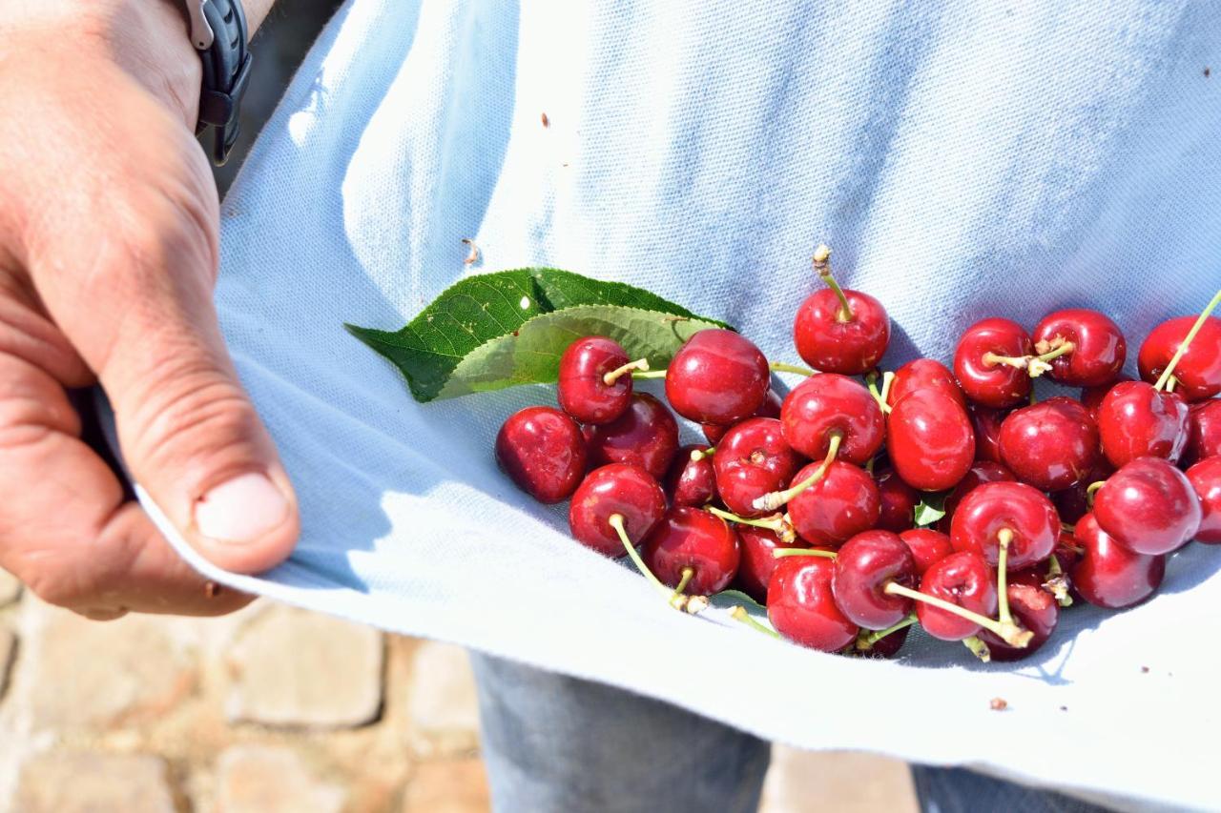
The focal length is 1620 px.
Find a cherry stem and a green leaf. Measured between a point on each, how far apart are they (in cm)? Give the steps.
Cherry stem: at (805, 483), depth ≈ 36.5 cm
Green leaf: at (500, 320), depth ≈ 40.2 cm
Difference in the image plane ≈ 8.1 cm
Depth difference = 40.2 - 36.5 = 3.7 cm
Straight-line distance = √(difference in the image plane² + depth difference²) = √(8.1² + 3.7²) = 8.9 cm
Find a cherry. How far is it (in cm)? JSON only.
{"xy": [840, 326], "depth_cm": 39.1}
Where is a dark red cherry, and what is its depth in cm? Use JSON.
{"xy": [1050, 443], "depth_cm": 37.5}
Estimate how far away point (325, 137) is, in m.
0.410
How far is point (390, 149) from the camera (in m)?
0.410
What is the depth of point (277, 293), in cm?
39.1
